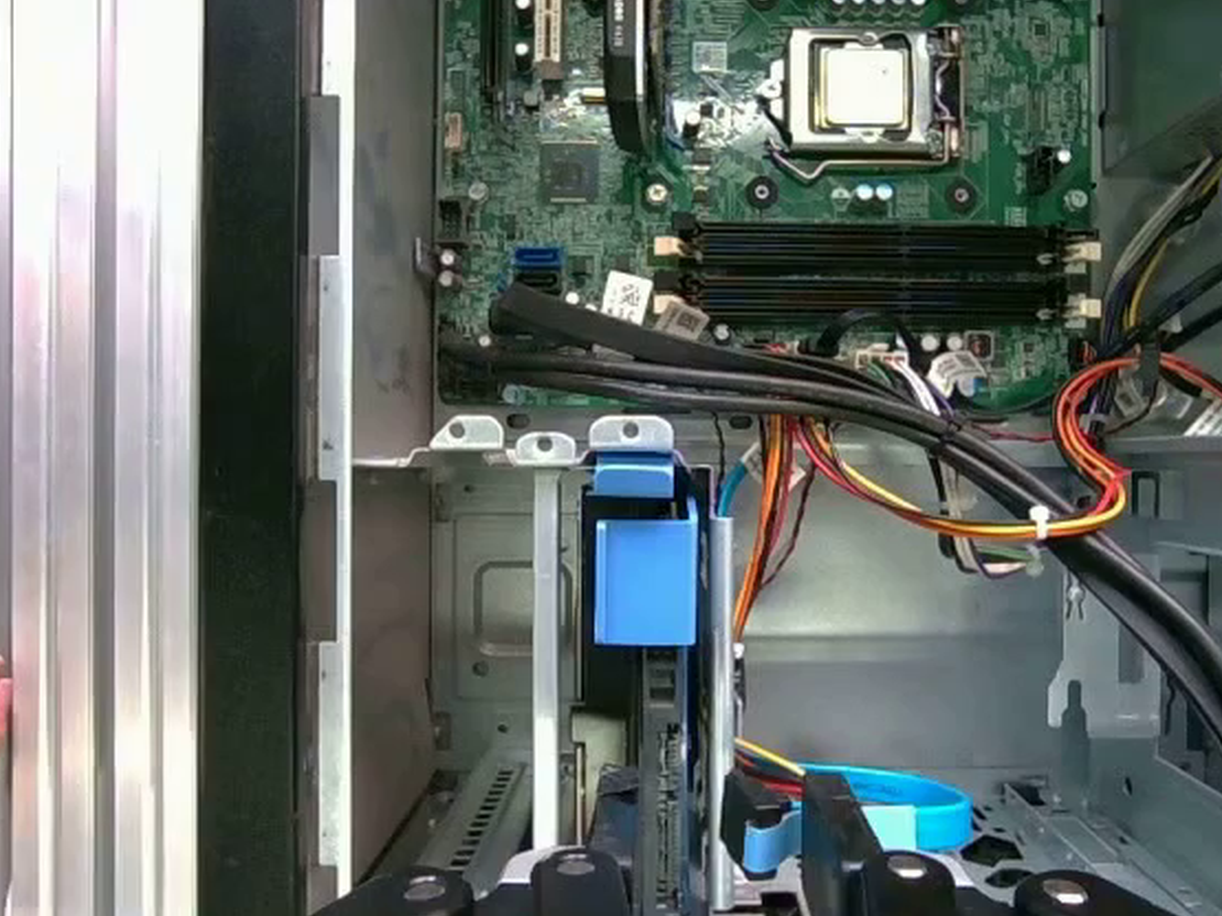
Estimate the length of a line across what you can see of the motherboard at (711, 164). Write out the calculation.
Physical span ≈ 24.6 cm
Endpoints: (437, 164), (1090, 164)
Span in the image = 1090 - 437 = 653 px
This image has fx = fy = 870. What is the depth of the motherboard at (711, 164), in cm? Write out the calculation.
Distance = focal length · physical span / span in the image = 870 · 24.6 / 653 = 32.8 cm
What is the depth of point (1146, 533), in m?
0.293
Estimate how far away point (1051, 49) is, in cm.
32.7
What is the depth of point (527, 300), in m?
0.263
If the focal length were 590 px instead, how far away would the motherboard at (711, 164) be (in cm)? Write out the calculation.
Distance = focal length · physical span / span in the image = 590 · 24.6 / 653 = 22.2 cm
